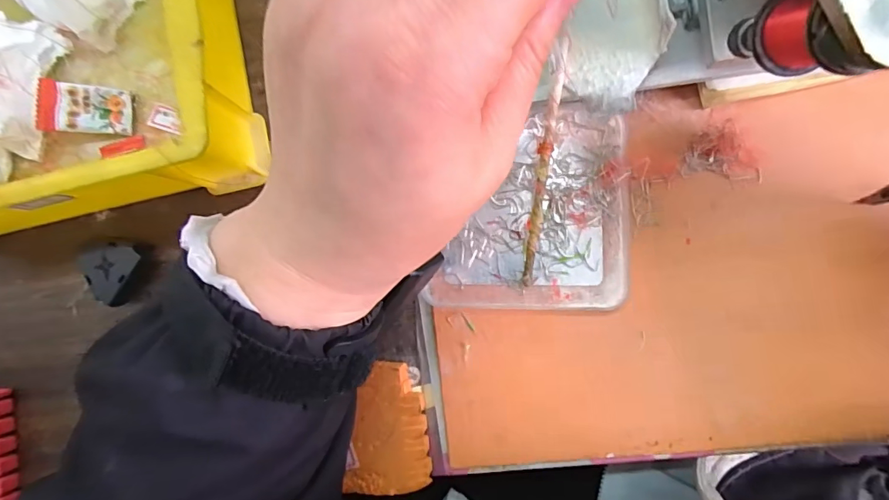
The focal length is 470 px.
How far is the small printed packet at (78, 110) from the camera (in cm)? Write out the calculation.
Edges: (35, 104), (133, 109)
True size ~ 5.8 cm
Size in the image = sqrt((133 - 35)**2 + (109 - 104)**2) = 98 px
Distance = focal length * true size / size in the image = 470 * 5.8 / 98 = 27.8 cm
